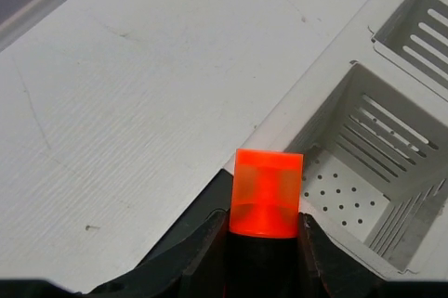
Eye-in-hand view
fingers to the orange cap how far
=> 2.0 centimeters
